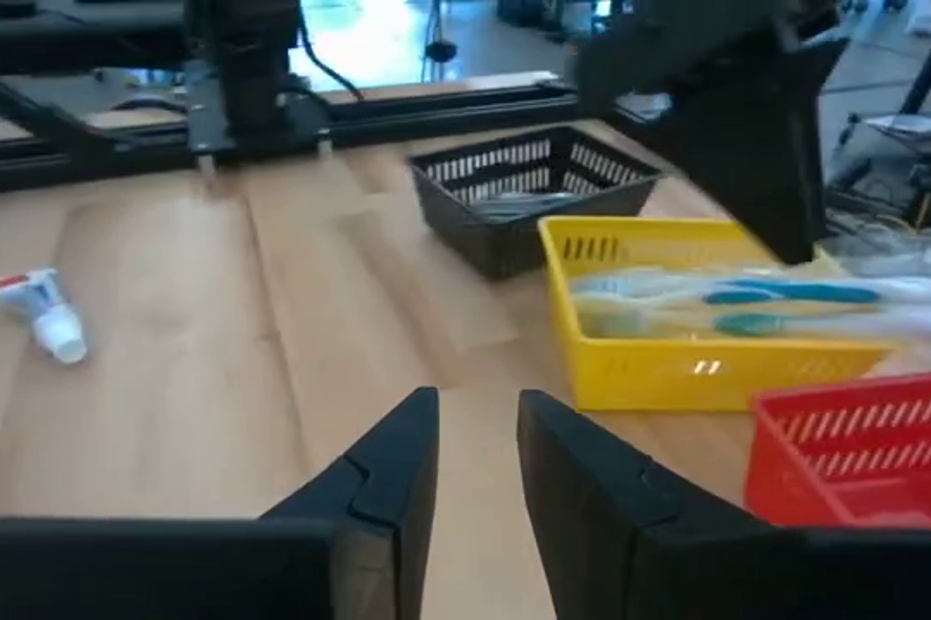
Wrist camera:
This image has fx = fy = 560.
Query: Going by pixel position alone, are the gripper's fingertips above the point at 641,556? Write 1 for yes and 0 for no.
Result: 1
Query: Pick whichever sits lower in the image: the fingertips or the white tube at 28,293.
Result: the fingertips
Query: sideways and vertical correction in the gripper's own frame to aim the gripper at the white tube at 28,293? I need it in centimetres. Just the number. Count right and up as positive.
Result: (-25.0, -4.7)
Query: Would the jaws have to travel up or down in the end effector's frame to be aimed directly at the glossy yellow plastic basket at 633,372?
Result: down
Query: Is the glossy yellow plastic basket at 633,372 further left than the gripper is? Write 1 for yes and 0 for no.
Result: 0
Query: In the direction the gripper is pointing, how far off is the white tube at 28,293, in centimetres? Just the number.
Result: 21.3
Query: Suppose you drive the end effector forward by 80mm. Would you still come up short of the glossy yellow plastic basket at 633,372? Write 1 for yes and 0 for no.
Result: 1
